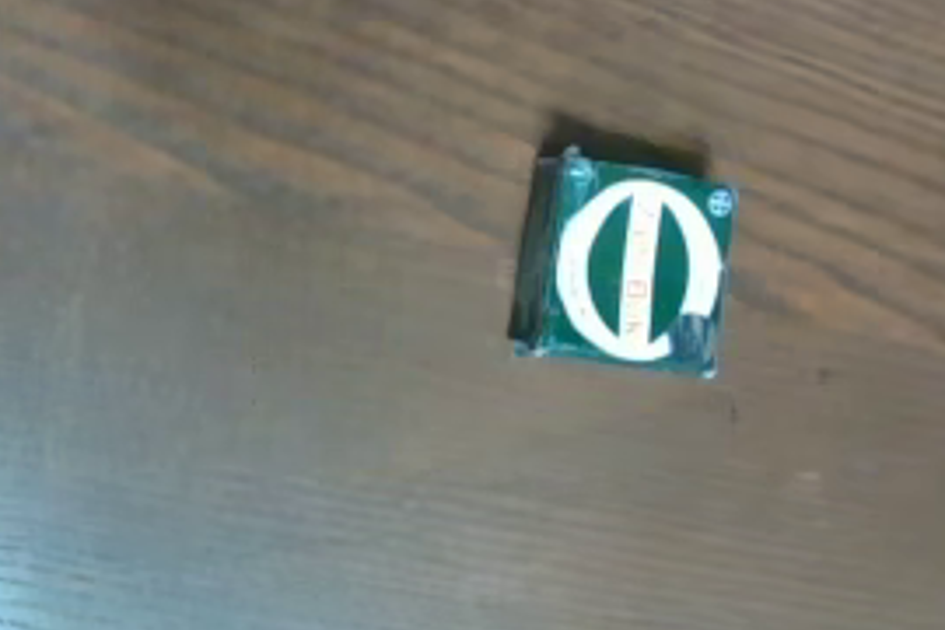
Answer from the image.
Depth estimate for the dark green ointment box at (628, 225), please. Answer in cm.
36.0
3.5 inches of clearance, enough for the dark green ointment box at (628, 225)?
yes
